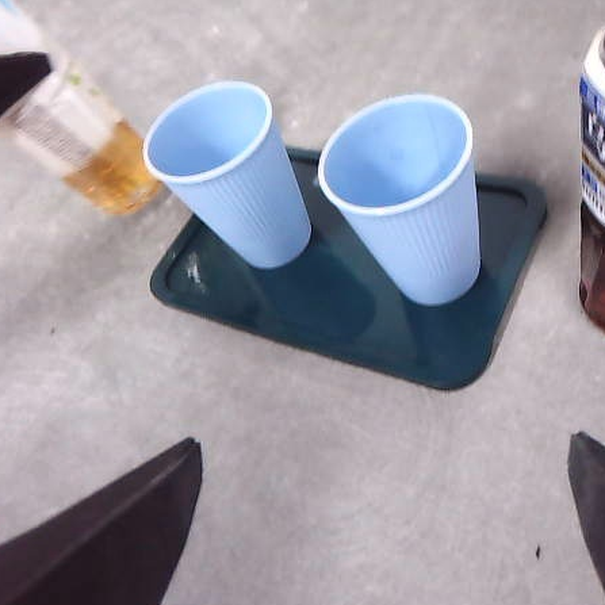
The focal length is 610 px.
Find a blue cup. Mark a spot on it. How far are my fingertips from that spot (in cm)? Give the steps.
Where the fingertips would meet: pixel (389, 455), depth ≈ 12.3 cm
Blue cup: pixel (215, 149), depth ≈ 41.3 cm
Ahead = object depth − fingertip depth = 41.3 − 12.3 = 29.0 cm
Right of the fingertips ≈ -11.5 cm
Down from the fingertips ≈ -13.8 cm
Total distance = √(ahead² + right² + down²) = √(29.0² + (-11.5)² + (-13.8)²) = 34.1 cm
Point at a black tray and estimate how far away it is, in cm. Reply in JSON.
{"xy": [329, 303], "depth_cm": 41.1}
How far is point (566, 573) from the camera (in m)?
0.293
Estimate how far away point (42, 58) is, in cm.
36.2
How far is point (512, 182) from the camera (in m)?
0.417
